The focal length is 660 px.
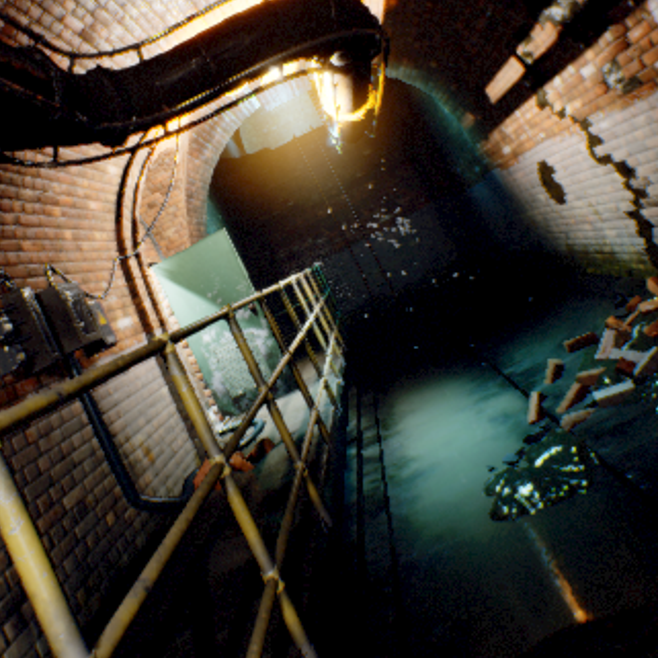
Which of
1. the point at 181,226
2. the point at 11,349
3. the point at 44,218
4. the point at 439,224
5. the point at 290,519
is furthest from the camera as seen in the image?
the point at 439,224

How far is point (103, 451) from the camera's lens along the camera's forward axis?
462 centimetres

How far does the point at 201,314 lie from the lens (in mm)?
7979

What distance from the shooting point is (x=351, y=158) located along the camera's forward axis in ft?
47.0

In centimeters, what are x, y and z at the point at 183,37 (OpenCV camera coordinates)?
(-142, -284, 596)

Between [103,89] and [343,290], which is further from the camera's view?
[343,290]

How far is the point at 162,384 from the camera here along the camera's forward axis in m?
6.23

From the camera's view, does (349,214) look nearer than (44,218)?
No

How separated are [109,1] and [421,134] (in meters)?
10.1

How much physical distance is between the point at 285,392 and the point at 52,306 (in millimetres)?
3975

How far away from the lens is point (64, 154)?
195 inches

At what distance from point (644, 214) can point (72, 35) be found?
495 cm

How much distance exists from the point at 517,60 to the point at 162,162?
161 inches

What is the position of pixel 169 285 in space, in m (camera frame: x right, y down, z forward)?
(-2.02, -0.56, 8.00)

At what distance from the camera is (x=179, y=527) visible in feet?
6.30

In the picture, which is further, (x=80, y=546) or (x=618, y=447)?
(x=618, y=447)

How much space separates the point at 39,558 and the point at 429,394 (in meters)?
8.25

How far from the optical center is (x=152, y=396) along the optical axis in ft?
19.3

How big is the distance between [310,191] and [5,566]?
12.1 m

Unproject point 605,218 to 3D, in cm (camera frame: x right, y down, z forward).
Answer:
(275, -116, 692)

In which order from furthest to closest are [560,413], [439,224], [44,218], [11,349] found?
[439,224], [560,413], [44,218], [11,349]

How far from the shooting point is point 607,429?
5471 millimetres

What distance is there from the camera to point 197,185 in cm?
933
